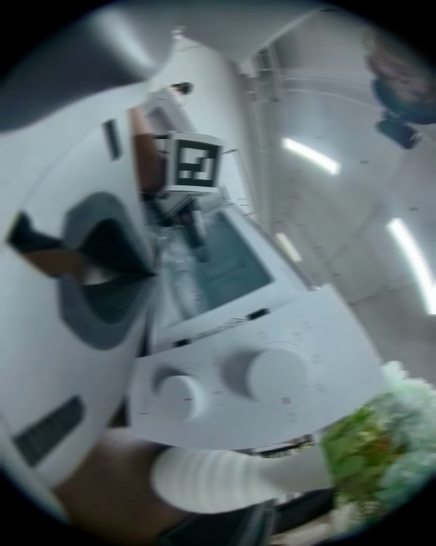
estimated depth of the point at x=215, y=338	11.0 cm
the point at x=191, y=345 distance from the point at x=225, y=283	40.9 cm
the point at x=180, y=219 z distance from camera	16.5 cm
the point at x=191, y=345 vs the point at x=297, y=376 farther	The point at x=191, y=345
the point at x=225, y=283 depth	51.8 cm
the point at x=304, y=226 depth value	395.0 cm
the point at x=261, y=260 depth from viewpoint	18.0 cm
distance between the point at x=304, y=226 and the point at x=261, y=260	514.5 cm
